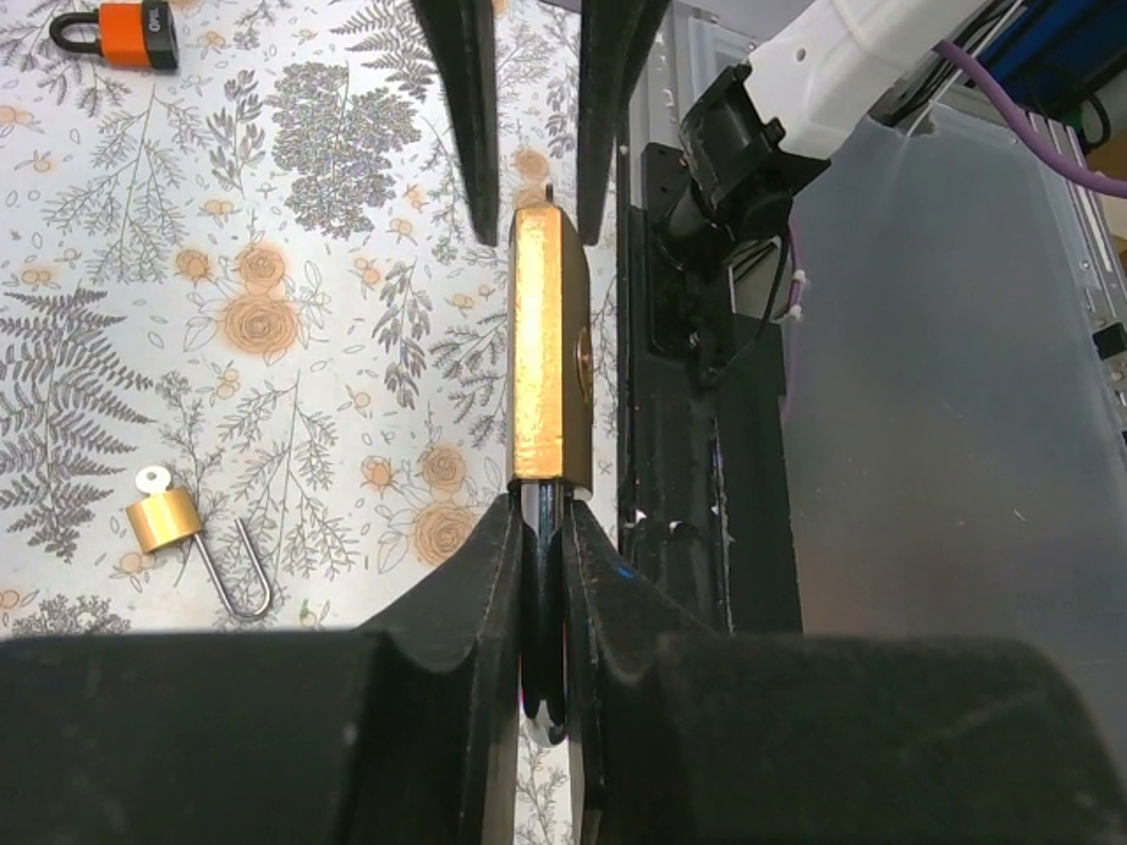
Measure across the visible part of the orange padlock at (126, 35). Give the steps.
Physical size ≈ 7.5 cm
Edges: (50, 35), (175, 35)
Apparent size = 175 − 50 = 125 px
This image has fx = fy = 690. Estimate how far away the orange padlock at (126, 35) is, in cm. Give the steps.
Depth = focal length × physical size / apparent size = 690 × 7.5 / 125 = 41.4 cm
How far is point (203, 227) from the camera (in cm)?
43.0
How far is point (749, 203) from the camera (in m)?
0.433
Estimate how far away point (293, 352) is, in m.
0.418
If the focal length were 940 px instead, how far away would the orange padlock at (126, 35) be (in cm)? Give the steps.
Depth = focal length × physical size / apparent size = 940 × 7.5 / 125 = 56.4 cm
